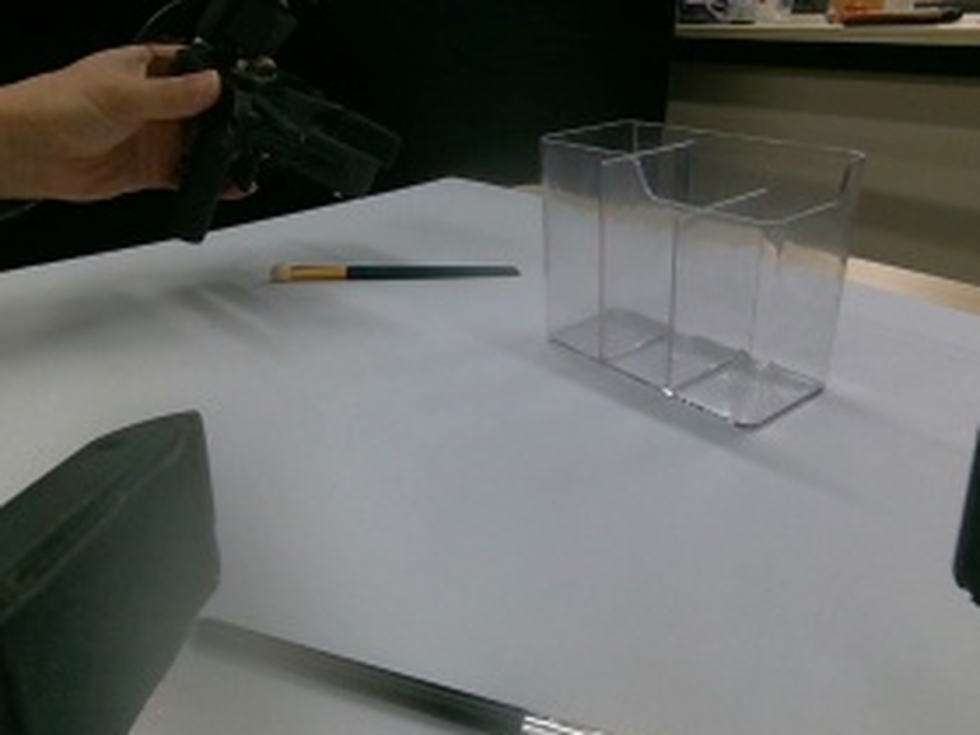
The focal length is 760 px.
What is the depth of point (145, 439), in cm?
7.8
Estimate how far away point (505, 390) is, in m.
0.34
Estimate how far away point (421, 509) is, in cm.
26.8
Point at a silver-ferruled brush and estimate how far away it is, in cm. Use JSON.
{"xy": [474, 712], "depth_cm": 18.7}
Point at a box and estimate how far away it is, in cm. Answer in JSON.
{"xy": [701, 264], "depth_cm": 29.2}
